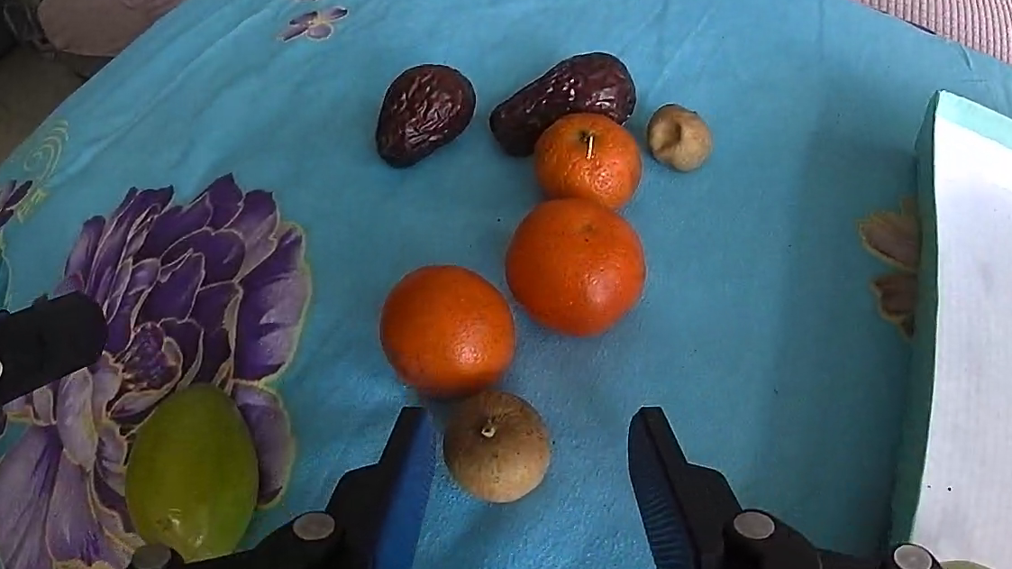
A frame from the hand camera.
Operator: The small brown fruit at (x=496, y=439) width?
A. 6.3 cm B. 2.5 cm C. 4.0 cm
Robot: B
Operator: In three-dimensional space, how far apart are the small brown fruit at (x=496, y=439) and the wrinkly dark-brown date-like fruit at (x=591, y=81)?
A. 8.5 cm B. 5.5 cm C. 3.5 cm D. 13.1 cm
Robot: D
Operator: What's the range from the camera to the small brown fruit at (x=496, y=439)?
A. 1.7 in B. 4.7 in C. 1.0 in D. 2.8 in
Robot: B
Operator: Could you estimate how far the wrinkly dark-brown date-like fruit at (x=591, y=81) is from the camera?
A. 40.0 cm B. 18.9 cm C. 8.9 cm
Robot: B
